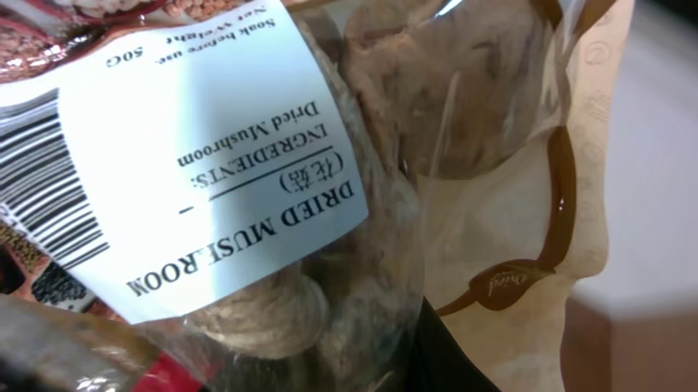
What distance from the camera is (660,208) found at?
43.4 cm

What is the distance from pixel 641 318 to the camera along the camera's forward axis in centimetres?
57.7

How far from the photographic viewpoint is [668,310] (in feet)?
1.80

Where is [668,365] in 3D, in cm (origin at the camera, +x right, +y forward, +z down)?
(47.6, 52.0, 25.3)

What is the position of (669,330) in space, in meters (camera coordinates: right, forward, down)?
(0.493, 0.535, 0.208)

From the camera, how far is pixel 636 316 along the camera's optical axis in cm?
58.8

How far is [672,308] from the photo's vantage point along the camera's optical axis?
21.33 inches

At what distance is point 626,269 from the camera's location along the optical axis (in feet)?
1.83

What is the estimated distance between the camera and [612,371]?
0.58m

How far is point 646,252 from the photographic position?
1.665 ft

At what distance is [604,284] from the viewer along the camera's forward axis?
0.62m
